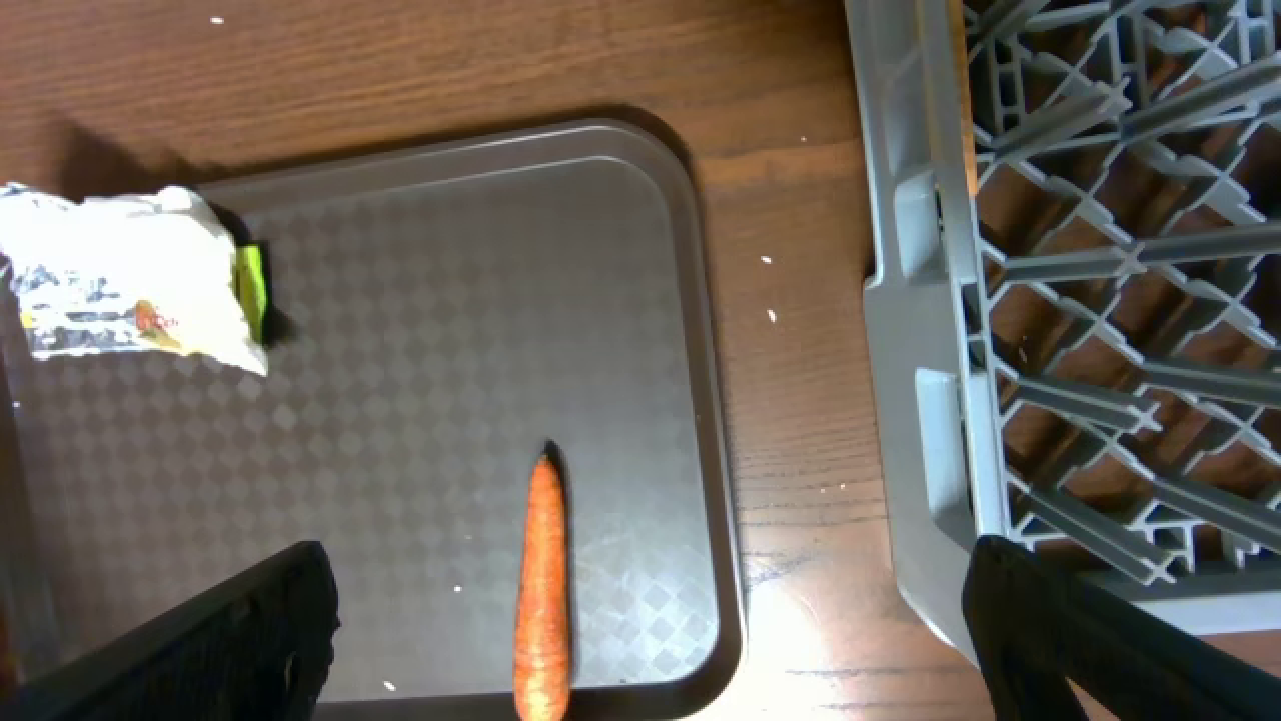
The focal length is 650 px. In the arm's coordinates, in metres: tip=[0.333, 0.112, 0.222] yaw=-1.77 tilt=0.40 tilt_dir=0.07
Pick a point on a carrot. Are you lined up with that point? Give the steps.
Carrot: at (541, 673)
Where the gripper would land: (687, 407)
Error right in the picture ≈ -0.068 m
Error up in the picture ≈ -0.128 m
Picture right, in the arm's axes = (cos(yaw), sin(yaw)) = (cos(-1.77), sin(-1.77)) = (-0.198, -0.980)
Picture up, in the arm's axes = (-sin(yaw), cos(yaw)) = (0.980, -0.198)
Move = error right · picture right + error up · picture up = -0.068 · (-0.198, -0.980) + (-0.128) · (0.980, -0.198) = (-0.112, 0.092) m
Goal = tip + move = (0.333, 0.112) + (-0.112, 0.092) = (0.221, 0.204) m
Distance to move = √((-0.112)² + 0.092²) = 0.145 m
Lined up (within 0.02 m)? 0.145 ≥ 0.02, so no
